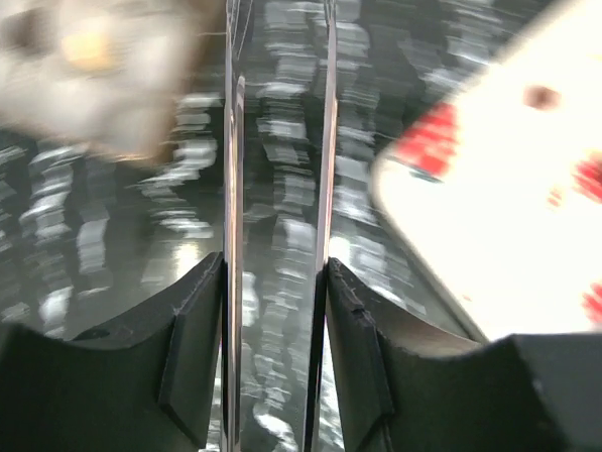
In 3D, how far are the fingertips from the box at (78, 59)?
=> 11.6 inches.
